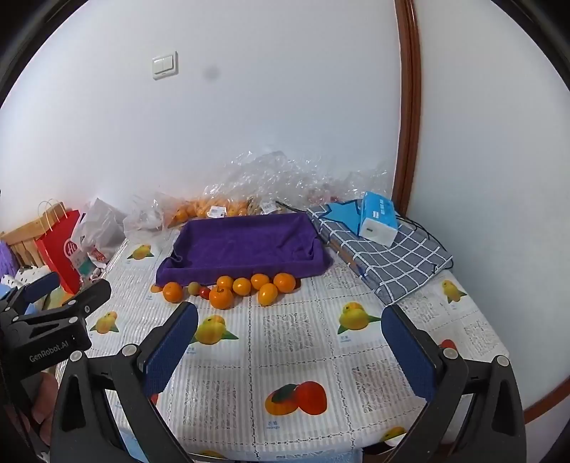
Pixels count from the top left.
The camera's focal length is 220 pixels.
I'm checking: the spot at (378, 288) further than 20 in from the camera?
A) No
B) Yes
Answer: A
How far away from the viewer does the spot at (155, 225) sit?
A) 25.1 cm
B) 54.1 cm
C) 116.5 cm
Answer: B
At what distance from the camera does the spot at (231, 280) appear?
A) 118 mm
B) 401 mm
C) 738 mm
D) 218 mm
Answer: B
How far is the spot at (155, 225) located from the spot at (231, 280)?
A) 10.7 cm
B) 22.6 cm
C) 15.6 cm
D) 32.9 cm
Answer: D
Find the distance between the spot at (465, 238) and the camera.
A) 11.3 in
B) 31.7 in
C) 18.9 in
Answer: C
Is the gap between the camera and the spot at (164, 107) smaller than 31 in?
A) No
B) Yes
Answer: B
